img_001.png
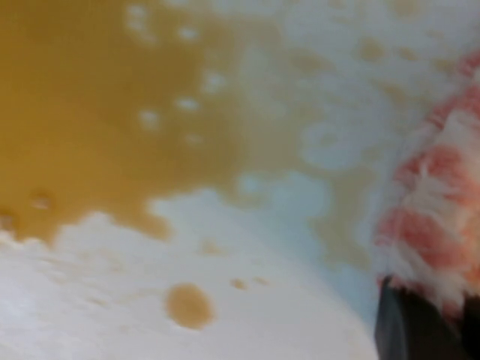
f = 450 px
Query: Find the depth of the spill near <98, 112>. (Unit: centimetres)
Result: Somewhere near 14.2 cm.
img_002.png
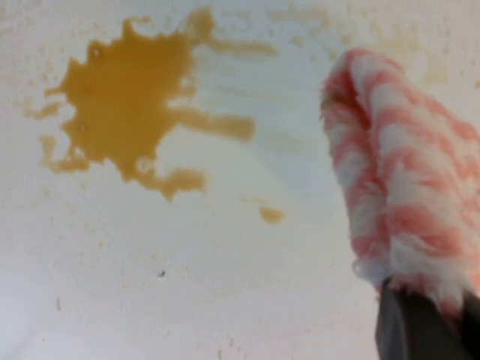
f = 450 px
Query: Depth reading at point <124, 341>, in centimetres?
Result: Depth: 31.1 cm.
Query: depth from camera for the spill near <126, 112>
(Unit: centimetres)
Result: Estimated at 31.9 cm.
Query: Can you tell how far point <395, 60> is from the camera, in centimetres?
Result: The depth is 28.1 cm.
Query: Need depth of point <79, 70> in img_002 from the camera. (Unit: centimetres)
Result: Roughly 32.9 cm.
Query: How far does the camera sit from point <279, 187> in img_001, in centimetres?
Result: I'd estimate 13.4 cm.
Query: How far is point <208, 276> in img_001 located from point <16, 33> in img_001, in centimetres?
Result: Straight line: 9.7 cm.
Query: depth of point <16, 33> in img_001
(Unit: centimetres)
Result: 14.3 cm or so.
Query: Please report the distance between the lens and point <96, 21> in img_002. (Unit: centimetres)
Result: Somewhere near 32.8 cm.
